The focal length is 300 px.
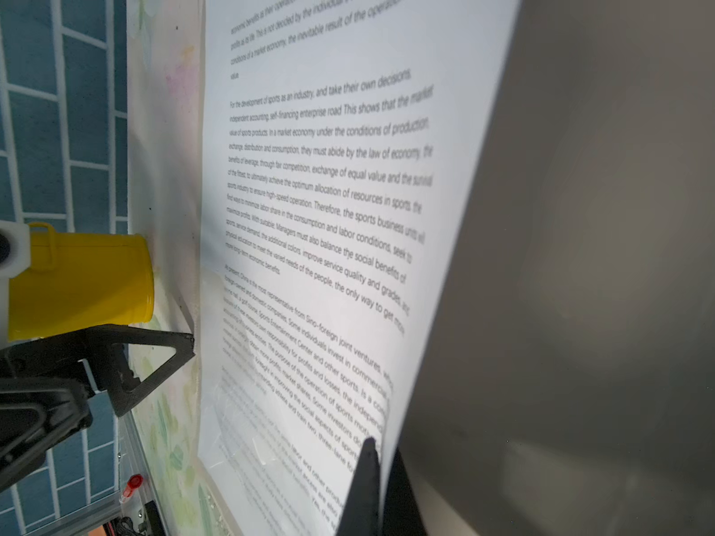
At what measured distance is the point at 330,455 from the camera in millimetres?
125

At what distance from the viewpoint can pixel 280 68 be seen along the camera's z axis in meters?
0.13

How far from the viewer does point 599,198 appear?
5.6cm

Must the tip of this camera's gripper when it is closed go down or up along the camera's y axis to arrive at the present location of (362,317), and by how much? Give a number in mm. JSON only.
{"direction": "up", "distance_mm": 38}

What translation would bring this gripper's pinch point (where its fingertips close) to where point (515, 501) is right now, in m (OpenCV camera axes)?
(0.035, 0.001, -0.020)

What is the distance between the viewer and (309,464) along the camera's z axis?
5.36 inches

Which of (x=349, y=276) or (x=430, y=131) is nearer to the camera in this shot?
(x=430, y=131)

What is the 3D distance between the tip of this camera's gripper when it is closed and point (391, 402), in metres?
0.01

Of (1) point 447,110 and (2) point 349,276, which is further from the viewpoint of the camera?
(2) point 349,276

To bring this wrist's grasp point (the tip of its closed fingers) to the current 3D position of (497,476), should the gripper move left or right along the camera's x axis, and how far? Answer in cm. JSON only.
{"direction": "right", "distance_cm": 3.2}

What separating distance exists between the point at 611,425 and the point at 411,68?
0.303 ft

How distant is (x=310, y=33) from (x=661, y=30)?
4.08 inches

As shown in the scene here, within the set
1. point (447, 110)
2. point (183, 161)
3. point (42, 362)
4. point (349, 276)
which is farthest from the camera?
point (183, 161)

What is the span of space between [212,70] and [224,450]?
229 millimetres

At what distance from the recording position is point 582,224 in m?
0.06

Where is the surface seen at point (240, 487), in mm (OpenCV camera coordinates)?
(-75, 133, 194)

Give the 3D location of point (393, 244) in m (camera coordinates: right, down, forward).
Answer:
(0.011, -0.007, 0.091)

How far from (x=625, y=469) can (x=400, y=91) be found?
99mm

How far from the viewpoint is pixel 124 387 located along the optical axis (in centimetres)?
21.6

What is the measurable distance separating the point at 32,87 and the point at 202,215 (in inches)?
11.91

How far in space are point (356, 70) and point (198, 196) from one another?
0.16m

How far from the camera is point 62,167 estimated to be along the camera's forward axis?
0.38 m

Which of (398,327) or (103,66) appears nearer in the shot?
(398,327)

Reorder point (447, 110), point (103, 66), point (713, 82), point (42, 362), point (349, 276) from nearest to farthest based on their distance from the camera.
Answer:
point (713, 82)
point (447, 110)
point (349, 276)
point (42, 362)
point (103, 66)

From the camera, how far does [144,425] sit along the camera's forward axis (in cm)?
41.0

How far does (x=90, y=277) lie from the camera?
285mm

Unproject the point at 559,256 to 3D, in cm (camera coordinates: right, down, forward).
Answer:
(4.2, -0.2, 6.0)
